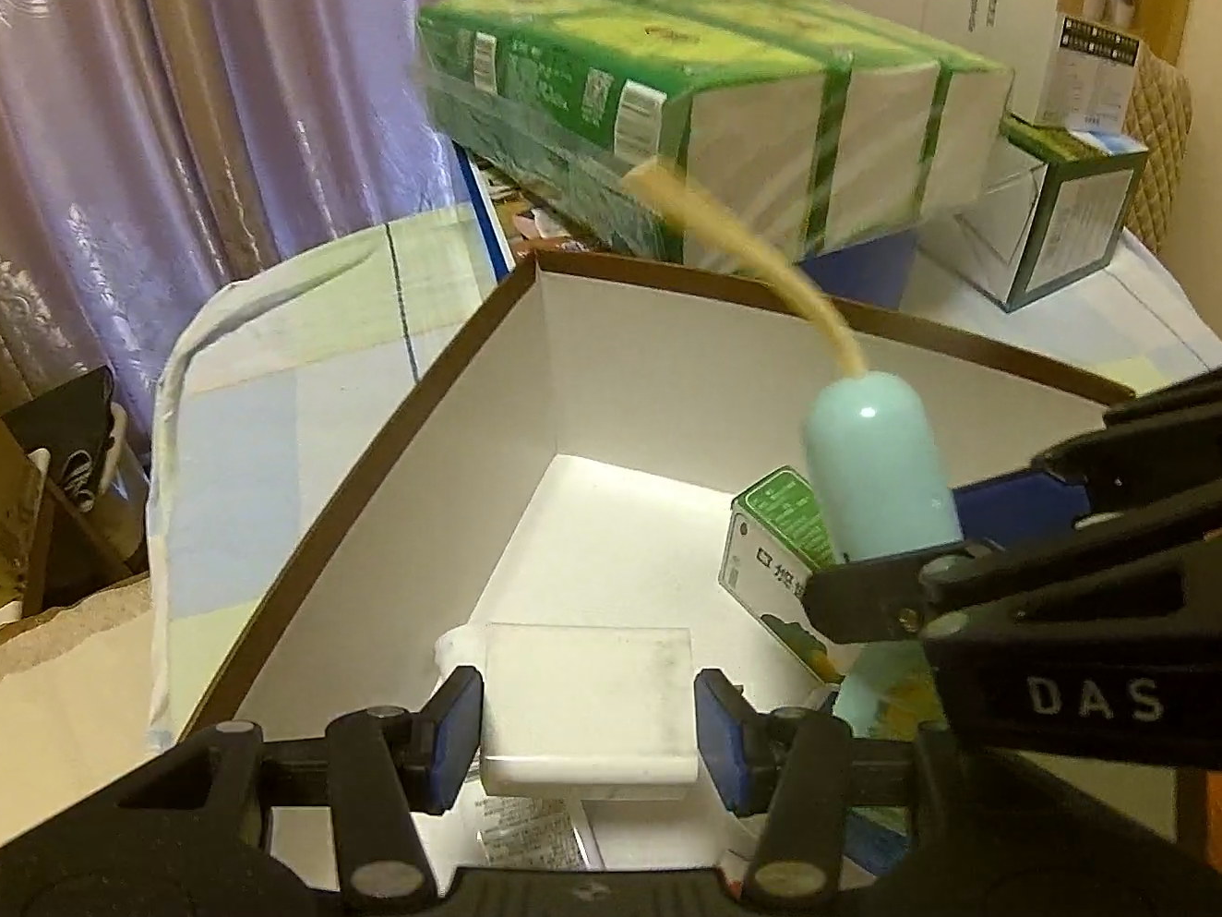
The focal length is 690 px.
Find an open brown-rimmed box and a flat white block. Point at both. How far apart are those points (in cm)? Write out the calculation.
Open brown-rimmed box: pixel (387, 444), depth ≈ 19.3 cm
Flat white block: pixel (587, 704), depth ≈ 14.8 cm
Difference in the image plane ≈ 8.5 cm
Depth difference = 19.3 - 14.8 = 4.5 cm
Straight-line distance = sqrt(difference in the image plane^2 + depth difference^2) = sqrt(8.5^2 + 4.5^2) = 9.6 cm
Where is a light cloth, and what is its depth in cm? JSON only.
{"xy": [284, 343], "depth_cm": 40.8}
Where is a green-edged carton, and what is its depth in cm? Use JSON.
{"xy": [1069, 204], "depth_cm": 35.3}
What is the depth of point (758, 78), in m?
0.205
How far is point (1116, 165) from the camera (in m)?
0.352
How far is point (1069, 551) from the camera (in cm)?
7.9
